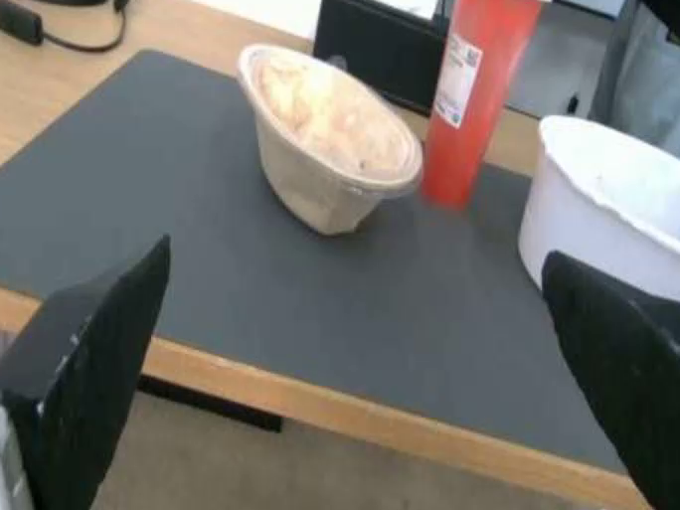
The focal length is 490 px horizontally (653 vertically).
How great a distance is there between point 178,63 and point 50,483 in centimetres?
57.3

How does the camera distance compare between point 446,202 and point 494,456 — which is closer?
point 494,456

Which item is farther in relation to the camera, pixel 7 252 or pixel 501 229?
pixel 501 229

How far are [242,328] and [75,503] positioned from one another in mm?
229

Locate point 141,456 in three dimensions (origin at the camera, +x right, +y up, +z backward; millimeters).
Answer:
(-472, -360, -1118)

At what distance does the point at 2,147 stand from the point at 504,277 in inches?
17.14

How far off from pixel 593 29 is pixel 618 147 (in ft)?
8.269

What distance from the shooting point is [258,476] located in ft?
3.820

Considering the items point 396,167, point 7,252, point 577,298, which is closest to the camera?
point 577,298

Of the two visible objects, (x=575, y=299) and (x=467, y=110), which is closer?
(x=575, y=299)

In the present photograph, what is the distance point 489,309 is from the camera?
41.0 cm

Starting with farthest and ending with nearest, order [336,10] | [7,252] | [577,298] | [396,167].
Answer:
1. [336,10]
2. [396,167]
3. [7,252]
4. [577,298]

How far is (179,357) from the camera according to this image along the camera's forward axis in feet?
0.932

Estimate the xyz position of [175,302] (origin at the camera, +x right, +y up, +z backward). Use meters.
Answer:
(-0.107, -0.023, -0.309)

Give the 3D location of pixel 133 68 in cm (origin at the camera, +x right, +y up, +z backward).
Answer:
(-23.5, 16.0, -54.2)

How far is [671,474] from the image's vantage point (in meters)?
0.089

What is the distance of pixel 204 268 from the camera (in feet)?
1.121

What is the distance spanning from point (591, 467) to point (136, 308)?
1.006 feet

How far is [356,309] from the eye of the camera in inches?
14.17

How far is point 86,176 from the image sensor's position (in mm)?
378

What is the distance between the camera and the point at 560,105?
2.875 meters

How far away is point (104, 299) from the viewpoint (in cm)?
9.4

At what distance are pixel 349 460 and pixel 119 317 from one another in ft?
4.047
